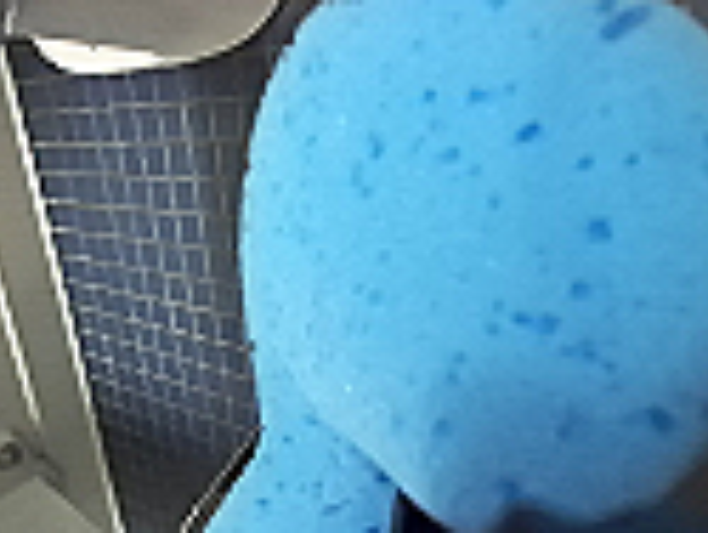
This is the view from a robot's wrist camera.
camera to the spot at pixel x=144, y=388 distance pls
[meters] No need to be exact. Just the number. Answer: 0.94
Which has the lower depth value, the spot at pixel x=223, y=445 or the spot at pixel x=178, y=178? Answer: spot at pixel x=178, y=178
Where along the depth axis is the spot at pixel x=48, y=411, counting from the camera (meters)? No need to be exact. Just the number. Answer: 1.01
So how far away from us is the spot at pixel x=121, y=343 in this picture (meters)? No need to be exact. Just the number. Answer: 0.94
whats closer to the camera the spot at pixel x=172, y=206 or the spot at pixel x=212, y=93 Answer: spot at pixel x=212, y=93
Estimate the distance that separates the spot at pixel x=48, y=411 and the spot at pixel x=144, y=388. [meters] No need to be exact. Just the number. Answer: 0.24
